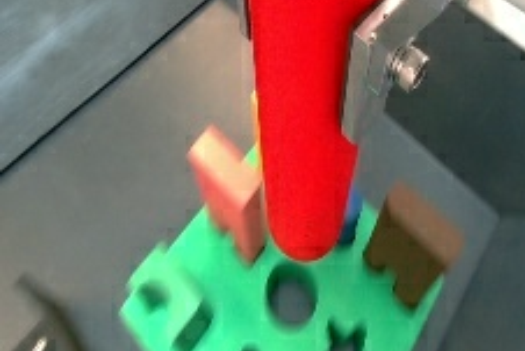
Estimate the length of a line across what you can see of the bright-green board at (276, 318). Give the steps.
True size: about 29.1 cm
Opposite edges: (124, 318), (426, 318)
Size in pixels = 426 - 124 = 302 px
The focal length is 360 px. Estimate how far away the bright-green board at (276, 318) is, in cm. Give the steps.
Depth = focal length * true size / size in pixels = 360 * 29.1 / 302 = 34.7 cm
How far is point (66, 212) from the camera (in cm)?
44.2
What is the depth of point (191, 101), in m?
0.519
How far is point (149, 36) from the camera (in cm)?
55.3
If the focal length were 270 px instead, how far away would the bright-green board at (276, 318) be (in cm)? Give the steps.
Depth = focal length * true size / size in pixels = 270 * 29.1 / 302 = 26.0 cm
